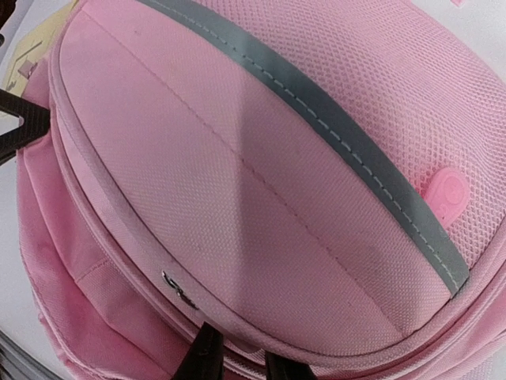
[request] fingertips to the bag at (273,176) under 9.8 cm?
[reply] yes
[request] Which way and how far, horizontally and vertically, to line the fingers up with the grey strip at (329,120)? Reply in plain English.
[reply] About 2.4 cm right and 7.1 cm up.
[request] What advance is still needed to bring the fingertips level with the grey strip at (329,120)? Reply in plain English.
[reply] Roughly 2.4 cm.
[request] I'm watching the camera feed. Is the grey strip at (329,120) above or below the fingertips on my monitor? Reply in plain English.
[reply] In the picture, the grey strip at (329,120) is above the fingertips.
